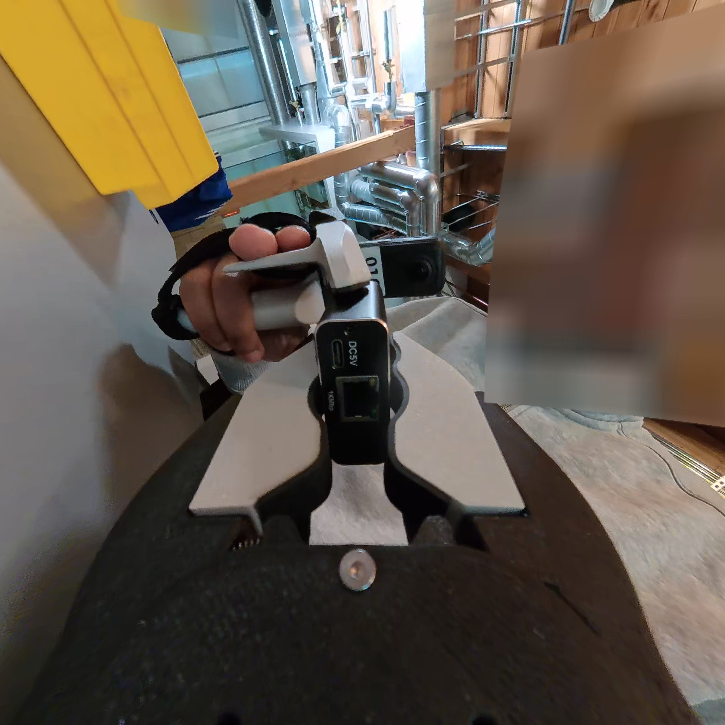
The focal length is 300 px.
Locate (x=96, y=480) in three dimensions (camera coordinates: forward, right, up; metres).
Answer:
(0.103, -0.090, -0.040)

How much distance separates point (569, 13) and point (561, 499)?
2565 mm

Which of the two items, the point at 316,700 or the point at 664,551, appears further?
the point at 664,551

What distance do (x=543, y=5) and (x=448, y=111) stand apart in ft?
3.107

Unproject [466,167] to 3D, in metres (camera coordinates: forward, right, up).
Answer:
(3.251, 1.112, 2.084)

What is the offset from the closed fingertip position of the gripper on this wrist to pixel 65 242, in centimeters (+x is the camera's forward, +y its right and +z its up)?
(2.1, -15.9, 5.6)

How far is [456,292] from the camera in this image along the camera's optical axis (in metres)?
3.543

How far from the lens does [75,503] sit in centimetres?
9.1

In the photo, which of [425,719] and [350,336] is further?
[350,336]

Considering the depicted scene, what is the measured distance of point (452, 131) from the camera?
274.6 cm

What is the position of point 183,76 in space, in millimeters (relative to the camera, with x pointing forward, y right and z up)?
(4986, -2931, 4682)

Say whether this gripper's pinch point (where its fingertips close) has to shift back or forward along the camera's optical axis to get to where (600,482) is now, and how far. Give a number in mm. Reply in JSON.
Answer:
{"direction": "forward", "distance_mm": 97}

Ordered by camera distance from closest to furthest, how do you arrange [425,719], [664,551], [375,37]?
[425,719] → [664,551] → [375,37]

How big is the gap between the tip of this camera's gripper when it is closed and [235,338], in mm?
91

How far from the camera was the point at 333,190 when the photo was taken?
4.096 meters

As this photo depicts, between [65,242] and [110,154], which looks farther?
[110,154]

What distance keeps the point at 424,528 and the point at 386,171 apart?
131.99 inches

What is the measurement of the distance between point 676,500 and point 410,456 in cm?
29.4

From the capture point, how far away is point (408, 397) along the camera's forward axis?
0.092m

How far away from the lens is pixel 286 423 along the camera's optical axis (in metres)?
0.083

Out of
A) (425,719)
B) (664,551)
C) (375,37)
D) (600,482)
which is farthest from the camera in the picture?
(375,37)

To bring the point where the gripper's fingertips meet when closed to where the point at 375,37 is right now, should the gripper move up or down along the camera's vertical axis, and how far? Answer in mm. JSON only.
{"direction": "up", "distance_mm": 3506}

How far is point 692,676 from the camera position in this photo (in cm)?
15.8

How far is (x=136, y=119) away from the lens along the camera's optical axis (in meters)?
0.244

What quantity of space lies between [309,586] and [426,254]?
226 millimetres

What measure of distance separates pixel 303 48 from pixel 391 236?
9.124ft

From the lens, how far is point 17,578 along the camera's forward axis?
0.068 m
